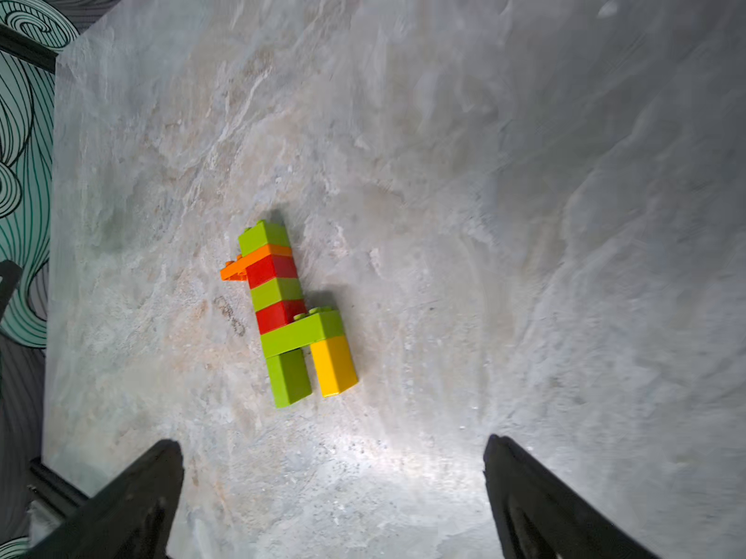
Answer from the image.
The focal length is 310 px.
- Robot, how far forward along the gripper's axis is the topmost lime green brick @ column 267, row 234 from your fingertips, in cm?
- roughly 19.1 cm
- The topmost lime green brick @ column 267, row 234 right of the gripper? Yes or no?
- no
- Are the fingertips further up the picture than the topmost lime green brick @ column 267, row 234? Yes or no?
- no
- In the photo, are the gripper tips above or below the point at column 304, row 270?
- below
